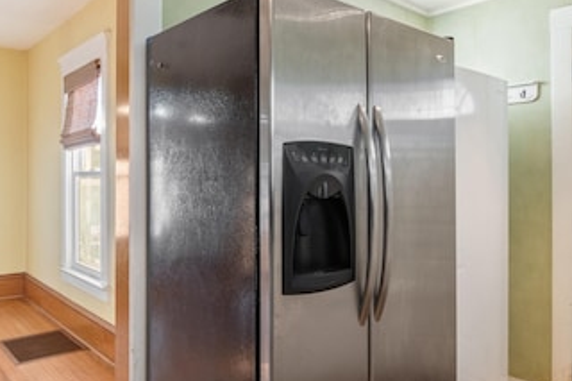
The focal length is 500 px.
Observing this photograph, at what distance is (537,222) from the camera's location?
2677 millimetres

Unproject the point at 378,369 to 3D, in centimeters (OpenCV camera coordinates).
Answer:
(31, 60, 163)

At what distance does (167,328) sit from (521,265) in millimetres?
2006

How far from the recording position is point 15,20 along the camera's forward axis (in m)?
4.17

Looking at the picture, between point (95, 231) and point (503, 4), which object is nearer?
point (503, 4)

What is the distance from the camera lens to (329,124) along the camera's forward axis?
4.91 ft

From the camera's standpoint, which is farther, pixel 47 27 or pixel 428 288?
pixel 47 27

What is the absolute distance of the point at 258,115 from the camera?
1.38 m

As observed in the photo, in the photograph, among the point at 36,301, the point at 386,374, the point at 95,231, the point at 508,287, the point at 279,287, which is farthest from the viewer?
the point at 36,301

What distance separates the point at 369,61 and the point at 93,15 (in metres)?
2.74

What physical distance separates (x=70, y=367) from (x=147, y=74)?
7.67 feet

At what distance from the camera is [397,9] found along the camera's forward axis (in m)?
3.08

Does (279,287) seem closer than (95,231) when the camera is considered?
Yes

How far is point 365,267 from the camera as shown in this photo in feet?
5.14

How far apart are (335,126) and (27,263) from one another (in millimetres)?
4597

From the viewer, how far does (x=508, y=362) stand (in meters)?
2.76

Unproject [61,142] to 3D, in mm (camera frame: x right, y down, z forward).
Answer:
(-1756, -377, 4135)

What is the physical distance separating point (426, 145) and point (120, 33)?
4.11ft

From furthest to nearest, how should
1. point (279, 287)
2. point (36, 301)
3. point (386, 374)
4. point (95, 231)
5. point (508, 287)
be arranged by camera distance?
point (36, 301) > point (95, 231) > point (508, 287) > point (386, 374) > point (279, 287)

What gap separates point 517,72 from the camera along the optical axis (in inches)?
109

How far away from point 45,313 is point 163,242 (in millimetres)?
3341

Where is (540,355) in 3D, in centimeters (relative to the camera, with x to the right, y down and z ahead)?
(143, 92, 265)

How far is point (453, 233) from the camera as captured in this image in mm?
1925
